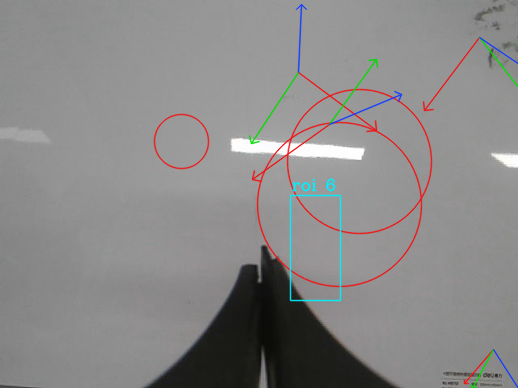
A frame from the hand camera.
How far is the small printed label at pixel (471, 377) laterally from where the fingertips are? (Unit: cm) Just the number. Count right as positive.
+16.9

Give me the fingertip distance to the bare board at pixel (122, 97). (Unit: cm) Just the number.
24.9

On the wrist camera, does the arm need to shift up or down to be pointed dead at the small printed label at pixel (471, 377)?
down

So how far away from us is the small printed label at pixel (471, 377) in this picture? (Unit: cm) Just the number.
32.4

